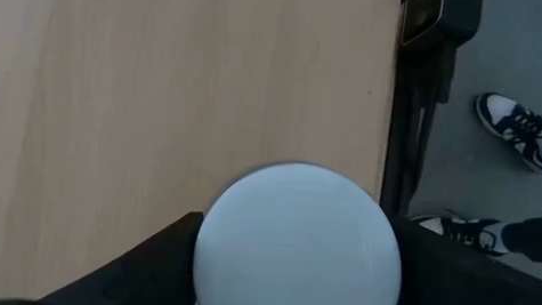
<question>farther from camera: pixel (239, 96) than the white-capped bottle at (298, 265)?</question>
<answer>yep</answer>
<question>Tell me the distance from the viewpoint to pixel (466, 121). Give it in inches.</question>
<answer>approximately 38.0 inches</answer>
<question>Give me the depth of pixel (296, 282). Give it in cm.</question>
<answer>approximately 8.2 centimetres</answer>
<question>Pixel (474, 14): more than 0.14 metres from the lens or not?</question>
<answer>yep</answer>
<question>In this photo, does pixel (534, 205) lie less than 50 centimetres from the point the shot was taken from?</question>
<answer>nope</answer>
